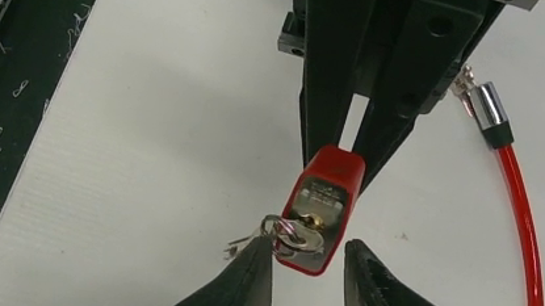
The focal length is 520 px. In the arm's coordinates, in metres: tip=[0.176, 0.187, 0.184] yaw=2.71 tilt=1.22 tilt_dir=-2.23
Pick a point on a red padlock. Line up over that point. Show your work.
Red padlock: at (326, 189)
Where the gripper would land: (150, 295)
Offset right in the picture ~ 0.004 m
Offset up in the picture ~ 0.018 m
Picture right, in the arm's axes = (cos(yaw), sin(yaw)) = (cos(2.71), sin(2.71)) = (-0.908, 0.418)
Picture up, in the arm's axes = (-sin(yaw), cos(yaw)) = (-0.418, -0.908)
Move = offset right * picture right + offset up * picture up = 0.004 * (-0.908, 0.418) + 0.018 * (-0.418, -0.908) = (-0.011, -0.015) m
Target = tip + move = (0.176, 0.187) + (-0.011, -0.015) = (0.165, 0.172) m
Length of the move = sqrt((-0.011)**2 + (-0.015)**2) = 0.019 m
Already lined up (within 0.02 m)? 0.019 < 0.02, so yes
